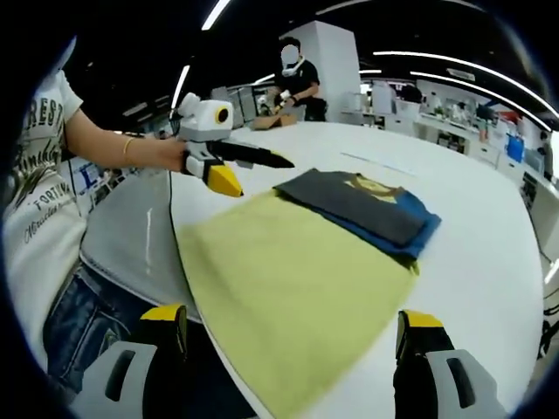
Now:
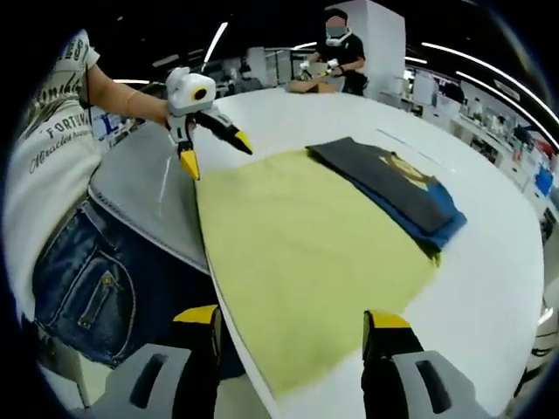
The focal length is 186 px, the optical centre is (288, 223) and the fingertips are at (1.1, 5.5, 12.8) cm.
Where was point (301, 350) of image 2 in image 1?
[296, 377]
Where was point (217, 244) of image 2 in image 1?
[204, 295]
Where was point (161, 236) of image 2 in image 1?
[151, 293]
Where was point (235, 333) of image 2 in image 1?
[234, 373]
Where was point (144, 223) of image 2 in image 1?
[135, 282]
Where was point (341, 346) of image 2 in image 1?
[335, 367]
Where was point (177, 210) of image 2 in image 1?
[163, 265]
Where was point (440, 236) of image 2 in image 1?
[415, 244]
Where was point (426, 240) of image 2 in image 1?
[401, 252]
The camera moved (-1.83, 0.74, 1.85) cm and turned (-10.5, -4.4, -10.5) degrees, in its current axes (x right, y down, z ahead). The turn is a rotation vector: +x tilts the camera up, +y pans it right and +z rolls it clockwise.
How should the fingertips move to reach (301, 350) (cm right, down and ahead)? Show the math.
Same point in image 1: (296, 377)
Lens distortion: too large to triangulate
Depth ≈ 14.2 cm
Right of the camera ≈ 1.1 cm
Down from the camera ≈ 11.7 cm
Offset = (right, down, depth) − fingertips = (1.1, 11.7, 14.2) − (1.1, 5.5, 12.8) = (0.0, 6.2, 1.4) cm
If I closed now, would that point be between the fingertips? no
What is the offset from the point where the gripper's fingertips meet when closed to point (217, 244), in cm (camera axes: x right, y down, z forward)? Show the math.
Same point in image 1: (204, 295)
Lens distortion: too large to triangulate
Depth ≈ 23.1 cm
Right of the camera ≈ -9.5 cm
Down from the camera ≈ 2.8 cm
Offset = (right, down, depth) − fingertips = (-9.5, 2.8, 23.1) − (1.1, 5.5, 12.8) = (-10.6, -2.7, 10.3) cm
If I closed now, would that point be between the fingertips? no
